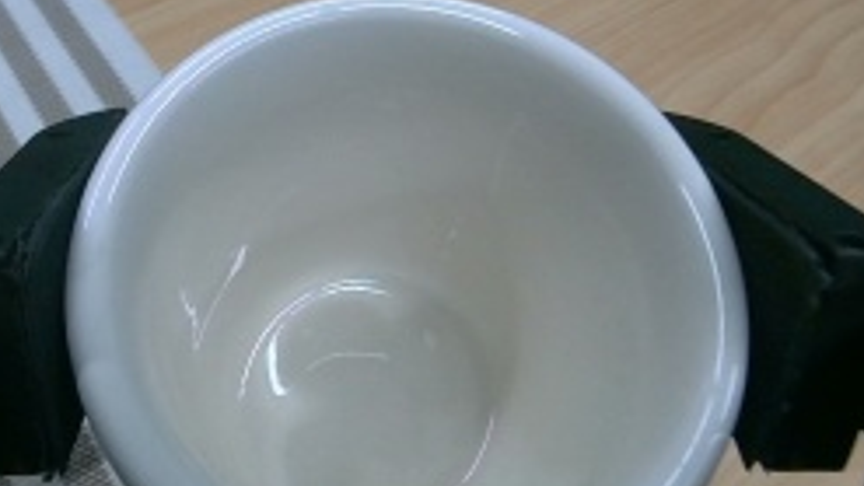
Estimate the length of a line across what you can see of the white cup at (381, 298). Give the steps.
Real size ≈ 7.1 cm
Edges: (68, 298), (743, 298)
Size in pixels = 743 - 68 = 675 px
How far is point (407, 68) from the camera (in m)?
0.096
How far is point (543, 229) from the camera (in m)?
0.098
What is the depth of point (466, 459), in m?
0.099
